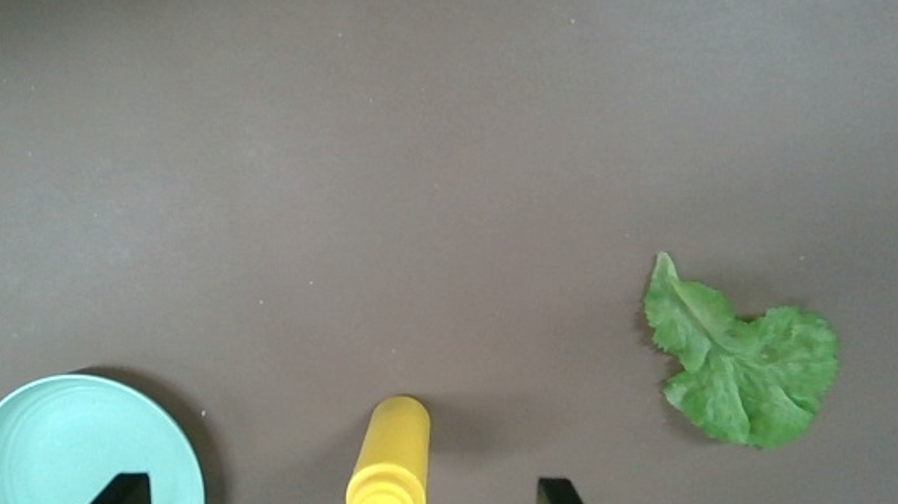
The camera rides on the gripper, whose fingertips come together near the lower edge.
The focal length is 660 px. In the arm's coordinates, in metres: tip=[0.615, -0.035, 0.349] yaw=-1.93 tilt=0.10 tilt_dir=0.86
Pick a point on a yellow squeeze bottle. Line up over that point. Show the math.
Yellow squeeze bottle: pixel (386, 489)
Going straight down, the gripper lands at: (416, 293)
Error right in the picture ≈ -0.011 m
Error up in the picture ≈ -0.093 m
Picture right, in the arm's axes = (cos(yaw), sin(yaw)) = (cos(-1.93), sin(-1.93)) = (-0.352, -0.936)
Picture up, in the arm's axes = (-sin(yaw), cos(yaw)) = (0.936, -0.352)
Move = error right × picture right + error up × picture up = -0.011 × (-0.352, -0.936) + (-0.093) × (0.936, -0.352) = (-0.083, 0.043) m
New position = tip + move = (0.615, -0.035) + (-0.083, 0.043) = (0.532, 0.008) m
Distance to move = √((-0.083)² + 0.043²) = 0.093 m
Lined up before moving (within 0.02 m)? 0.093 ≥ 0.02, so no
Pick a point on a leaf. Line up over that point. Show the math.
Leaf: pixel (752, 382)
Going straight down, the gripper lands at: (416, 293)
Error right in the picture ≈ 0.252 m
Error up in the picture ≈ -0.067 m
Picture right, in the arm's axes = (cos(yaw), sin(yaw)) = (cos(-1.93), sin(-1.93)) = (-0.352, -0.936)
Picture up, in the arm's axes = (-sin(yaw), cos(yaw)) = (0.936, -0.352)
Move = error right × picture right + error up × picture up = 0.252 × (-0.352, -0.936) + (-0.067) × (0.936, -0.352) = (-0.151, -0.212) m
New position = tip + move = (0.615, -0.035) + (-0.151, -0.212) = (0.464, -0.247) m
Distance to move = √((-0.151)² + (-0.212)²) = 0.260 m
Lined up before moving (within 0.02 m)? 0.260 ≥ 0.02, so no
